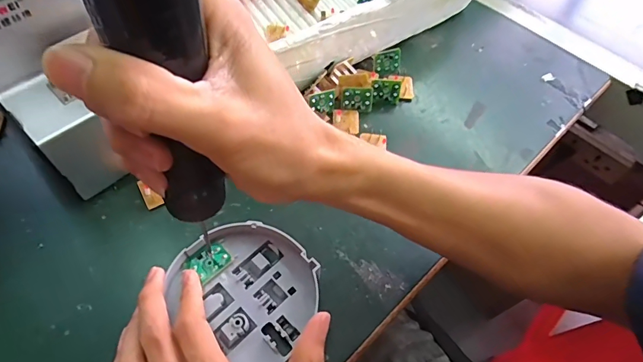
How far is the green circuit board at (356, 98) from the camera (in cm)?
39.6
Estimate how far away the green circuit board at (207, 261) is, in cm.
29.2
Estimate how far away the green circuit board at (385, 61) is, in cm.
42.4
